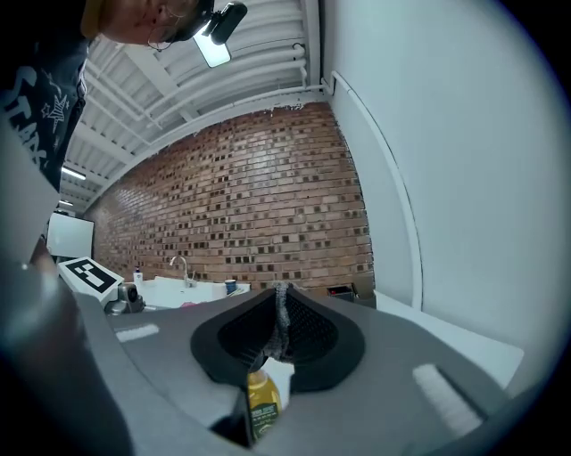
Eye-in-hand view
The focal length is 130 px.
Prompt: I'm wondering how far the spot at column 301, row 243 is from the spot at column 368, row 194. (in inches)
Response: 20.6 inches.

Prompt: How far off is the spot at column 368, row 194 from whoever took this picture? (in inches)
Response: 29.4 inches.

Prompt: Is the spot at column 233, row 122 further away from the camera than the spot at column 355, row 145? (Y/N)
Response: Y.

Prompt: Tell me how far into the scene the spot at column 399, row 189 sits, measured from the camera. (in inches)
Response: 17.5 inches.

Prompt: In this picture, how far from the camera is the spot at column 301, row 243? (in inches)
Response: 32.8 inches.

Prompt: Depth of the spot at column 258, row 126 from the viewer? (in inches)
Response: 41.9 inches.

